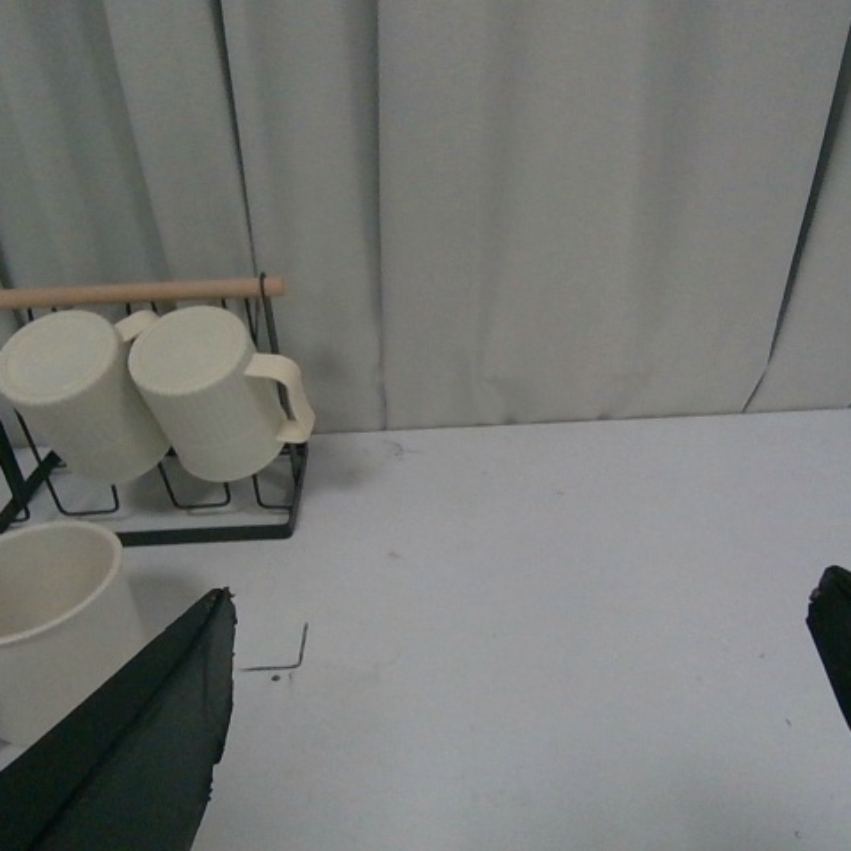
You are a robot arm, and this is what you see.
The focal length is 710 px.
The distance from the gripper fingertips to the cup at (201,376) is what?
About 35.9 cm from the cup at (201,376).

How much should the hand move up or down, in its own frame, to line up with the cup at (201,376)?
It's 11.2 cm down.

